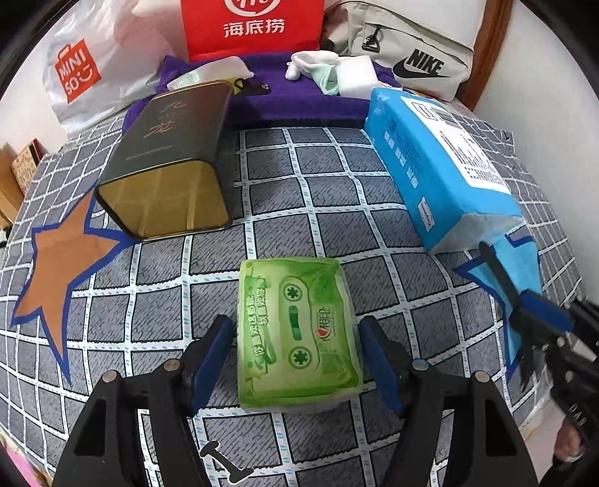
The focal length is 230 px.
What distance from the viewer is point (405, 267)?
14.2cm

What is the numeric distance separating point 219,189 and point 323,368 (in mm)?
103

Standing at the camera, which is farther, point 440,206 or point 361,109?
point 361,109

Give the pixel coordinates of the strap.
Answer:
[498,270]

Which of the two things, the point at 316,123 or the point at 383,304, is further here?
the point at 316,123

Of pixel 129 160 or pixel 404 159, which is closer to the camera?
pixel 129 160

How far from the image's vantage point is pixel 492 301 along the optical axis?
133 mm

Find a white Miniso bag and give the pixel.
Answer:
(82, 67)

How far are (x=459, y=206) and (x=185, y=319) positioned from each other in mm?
171

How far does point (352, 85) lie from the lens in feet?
0.686

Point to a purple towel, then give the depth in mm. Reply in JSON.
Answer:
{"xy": [299, 100], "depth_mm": 179}

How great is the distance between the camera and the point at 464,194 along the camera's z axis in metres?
0.106

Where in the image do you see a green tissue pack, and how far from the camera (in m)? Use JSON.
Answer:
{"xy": [299, 333], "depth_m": 0.100}

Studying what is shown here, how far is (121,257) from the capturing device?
13.2cm

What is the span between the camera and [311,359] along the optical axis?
94 millimetres

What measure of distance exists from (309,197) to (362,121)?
131 millimetres

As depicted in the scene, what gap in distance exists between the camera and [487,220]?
10.9 cm

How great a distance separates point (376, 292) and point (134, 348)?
15.2 centimetres

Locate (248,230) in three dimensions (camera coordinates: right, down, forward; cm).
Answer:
(-3.1, -2.0, 14.8)

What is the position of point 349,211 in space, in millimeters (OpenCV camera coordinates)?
(39, -36, 162)

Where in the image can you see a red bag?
(251,29)

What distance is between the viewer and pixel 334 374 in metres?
0.092

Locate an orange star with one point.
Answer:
(60, 262)
